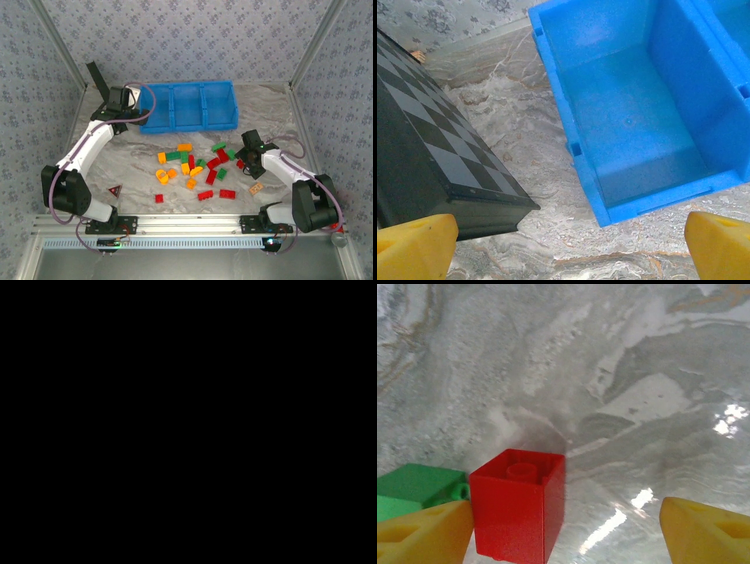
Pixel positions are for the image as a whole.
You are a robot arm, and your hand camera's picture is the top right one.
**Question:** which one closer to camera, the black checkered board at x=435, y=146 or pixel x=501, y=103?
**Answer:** black checkered board at x=435, y=146

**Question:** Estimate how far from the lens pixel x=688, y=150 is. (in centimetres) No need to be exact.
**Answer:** 28

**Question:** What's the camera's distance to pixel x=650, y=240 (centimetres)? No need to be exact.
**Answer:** 26

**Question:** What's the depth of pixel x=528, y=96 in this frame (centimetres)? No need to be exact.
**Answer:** 35

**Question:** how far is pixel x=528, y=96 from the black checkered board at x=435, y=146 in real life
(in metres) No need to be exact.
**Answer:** 0.19

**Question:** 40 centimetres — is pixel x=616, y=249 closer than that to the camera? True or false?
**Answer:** true

